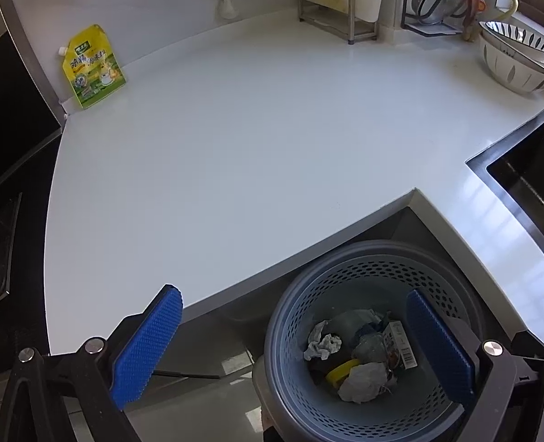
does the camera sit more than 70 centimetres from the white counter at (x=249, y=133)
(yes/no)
no
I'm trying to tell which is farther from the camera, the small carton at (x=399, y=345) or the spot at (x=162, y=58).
the spot at (x=162, y=58)
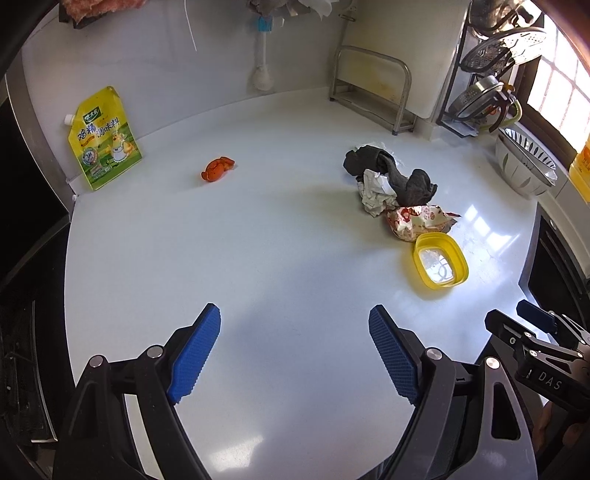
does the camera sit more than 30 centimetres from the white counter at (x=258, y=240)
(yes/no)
no
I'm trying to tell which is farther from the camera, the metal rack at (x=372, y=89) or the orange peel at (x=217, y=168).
the metal rack
